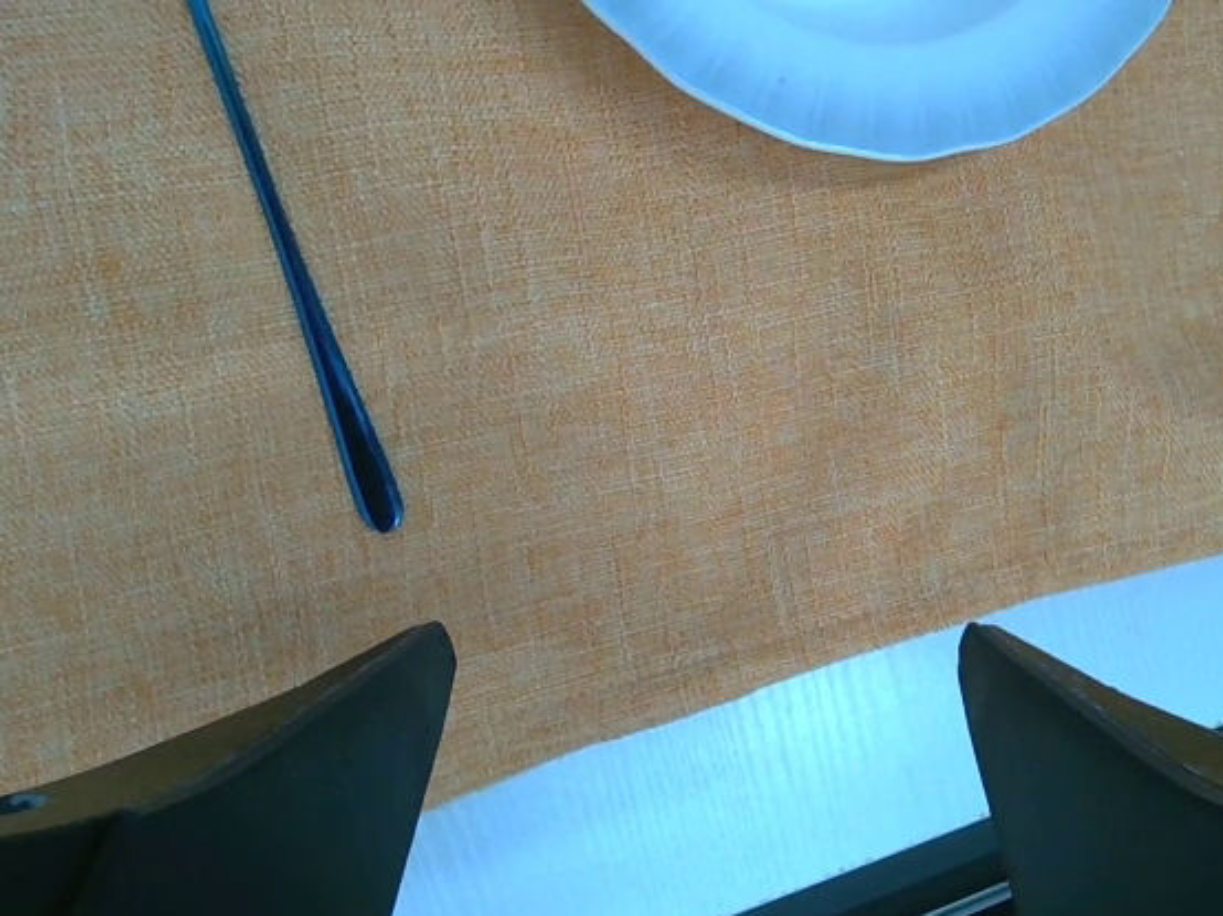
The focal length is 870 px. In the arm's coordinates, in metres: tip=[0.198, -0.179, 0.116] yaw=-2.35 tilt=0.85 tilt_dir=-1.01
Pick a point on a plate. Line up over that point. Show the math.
Plate: at (875, 78)
Where the gripper would land: (619, 580)
Offset right in the image ~ 0.063 m
Offset up in the image ~ 0.133 m
Image right, in the arm's axes = (cos(yaw), sin(yaw)) = (cos(-2.35), sin(-2.35)) = (-0.703, -0.711)
Image up, in the arm's axes = (-sin(yaw), cos(yaw)) = (0.711, -0.703)
Move = offset right * image right + offset up * image up = 0.063 * (-0.703, -0.711) + 0.133 * (0.711, -0.703) = (0.050, -0.138) m
Target = tip + move = (0.198, -0.179) + (0.050, -0.138) = (0.248, -0.317) m
Length of the move = sqrt(0.050**2 + (-0.138)**2) = 0.147 m
Lined up before moving (within 0.02 m)? 0.147 >= 0.02, so no
